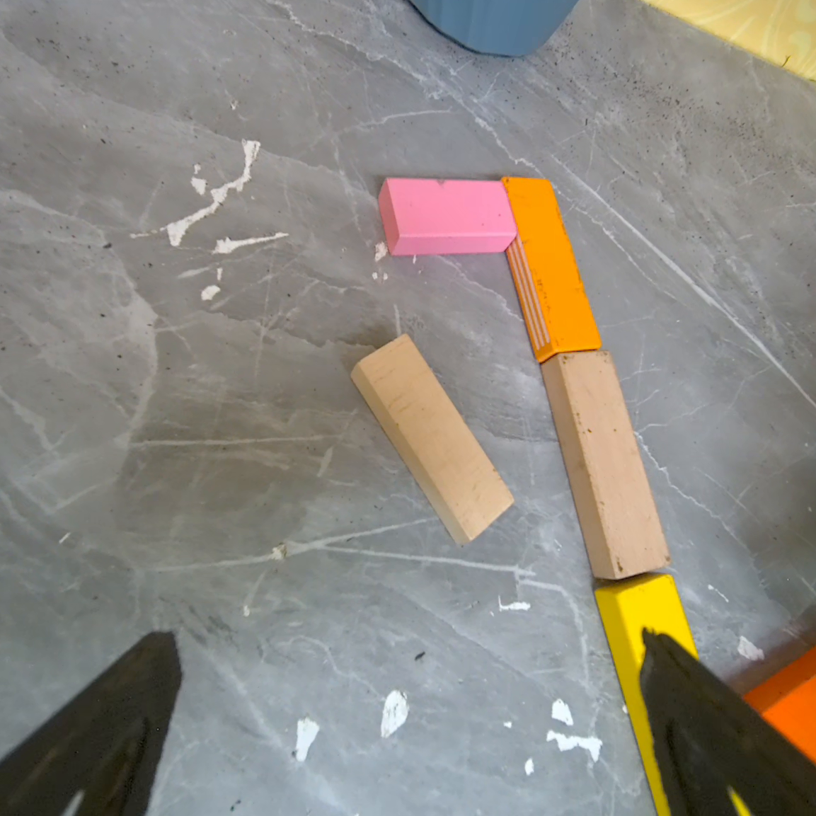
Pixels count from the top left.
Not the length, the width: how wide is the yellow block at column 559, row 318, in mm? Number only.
31
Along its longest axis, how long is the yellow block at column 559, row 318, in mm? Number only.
85
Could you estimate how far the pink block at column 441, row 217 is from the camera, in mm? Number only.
210
